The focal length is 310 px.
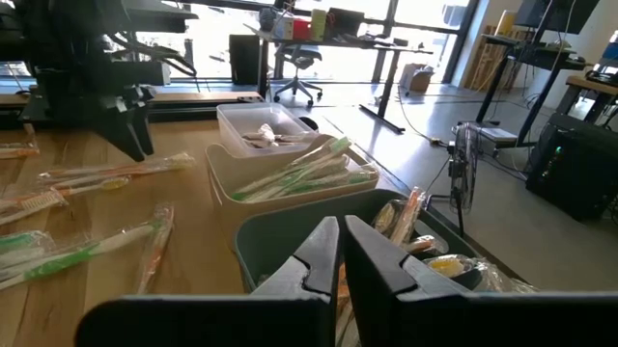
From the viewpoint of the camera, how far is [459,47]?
487.7cm

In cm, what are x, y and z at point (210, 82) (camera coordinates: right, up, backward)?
(-115.7, 101.3, -348.6)

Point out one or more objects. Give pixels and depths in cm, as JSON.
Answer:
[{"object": "grey bin", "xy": [291, 226], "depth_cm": 31.6}]

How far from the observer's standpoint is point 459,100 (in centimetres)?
445.3

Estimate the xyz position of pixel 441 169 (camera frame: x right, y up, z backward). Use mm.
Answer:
(1005, 31, -2476)

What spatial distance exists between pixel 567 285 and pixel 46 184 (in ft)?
6.690

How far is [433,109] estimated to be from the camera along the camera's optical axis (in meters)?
3.875

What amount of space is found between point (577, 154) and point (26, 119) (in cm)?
278.7

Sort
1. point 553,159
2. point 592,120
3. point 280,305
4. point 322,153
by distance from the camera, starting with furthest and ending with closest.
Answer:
point 592,120 > point 553,159 > point 322,153 > point 280,305

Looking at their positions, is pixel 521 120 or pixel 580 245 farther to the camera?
pixel 521 120

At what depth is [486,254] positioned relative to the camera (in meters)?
1.662

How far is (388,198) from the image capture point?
1.184 ft

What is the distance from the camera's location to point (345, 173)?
0.409m

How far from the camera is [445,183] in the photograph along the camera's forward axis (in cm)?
228.7

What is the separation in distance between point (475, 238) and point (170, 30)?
5.870 feet

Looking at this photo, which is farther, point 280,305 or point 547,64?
point 547,64

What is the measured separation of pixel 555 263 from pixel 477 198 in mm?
617

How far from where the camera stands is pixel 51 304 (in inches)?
10.63
